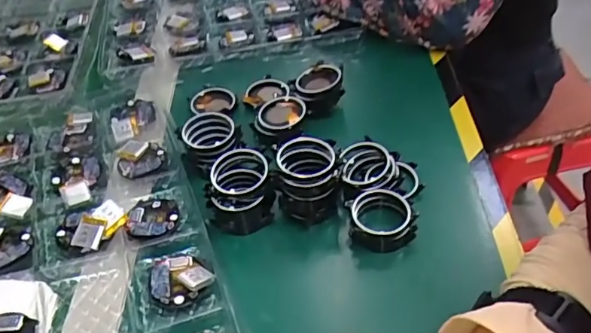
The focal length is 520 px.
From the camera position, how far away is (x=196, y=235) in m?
0.403

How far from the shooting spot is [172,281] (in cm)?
38.1

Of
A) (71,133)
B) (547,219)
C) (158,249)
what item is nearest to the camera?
(158,249)

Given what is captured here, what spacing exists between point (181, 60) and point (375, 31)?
0.223 m

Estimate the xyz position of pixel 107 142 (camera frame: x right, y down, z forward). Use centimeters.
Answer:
(-17.6, -2.3, 49.4)

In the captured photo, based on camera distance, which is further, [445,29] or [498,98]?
[498,98]

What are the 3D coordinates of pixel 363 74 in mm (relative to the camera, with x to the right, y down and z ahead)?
(77, -104, 589)

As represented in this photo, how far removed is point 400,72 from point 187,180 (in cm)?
28.2

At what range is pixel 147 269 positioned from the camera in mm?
395

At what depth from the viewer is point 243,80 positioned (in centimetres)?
58.2

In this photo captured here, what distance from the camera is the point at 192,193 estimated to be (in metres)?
0.441

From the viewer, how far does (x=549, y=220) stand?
133.9 centimetres

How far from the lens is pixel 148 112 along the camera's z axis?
517 mm

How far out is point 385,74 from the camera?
59.1 cm

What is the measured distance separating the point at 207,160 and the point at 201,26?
245 millimetres

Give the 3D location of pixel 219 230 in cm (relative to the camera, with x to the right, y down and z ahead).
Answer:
(-6.2, 5.2, 42.8)

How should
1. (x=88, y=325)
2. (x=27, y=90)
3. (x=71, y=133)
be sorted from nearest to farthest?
(x=88, y=325) < (x=71, y=133) < (x=27, y=90)

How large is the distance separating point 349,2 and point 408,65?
103mm

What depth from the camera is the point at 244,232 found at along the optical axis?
1.410 feet

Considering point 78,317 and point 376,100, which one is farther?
point 376,100

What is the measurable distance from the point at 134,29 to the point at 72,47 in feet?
0.243

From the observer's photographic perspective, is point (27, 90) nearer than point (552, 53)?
Yes

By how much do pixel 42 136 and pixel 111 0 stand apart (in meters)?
0.264
